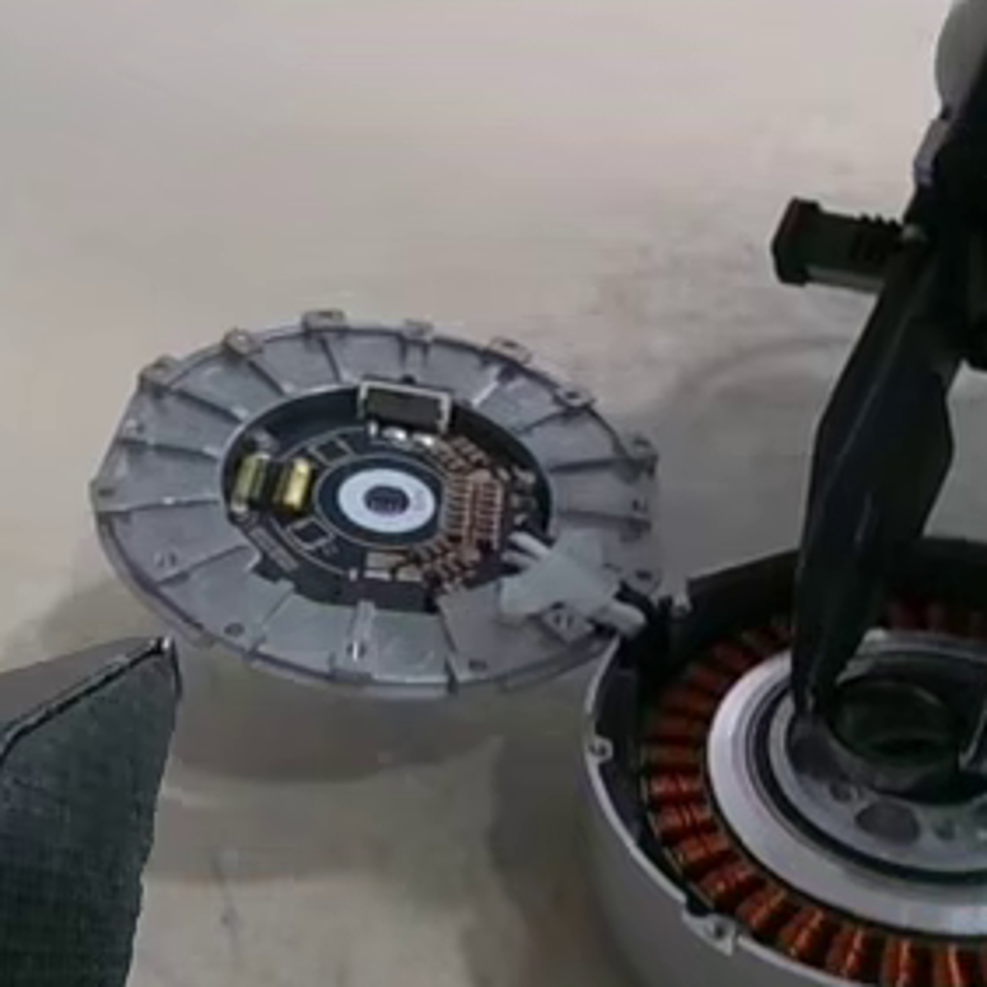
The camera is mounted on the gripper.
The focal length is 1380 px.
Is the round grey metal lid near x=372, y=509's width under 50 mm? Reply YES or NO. NO
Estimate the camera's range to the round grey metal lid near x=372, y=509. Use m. 0.208 m
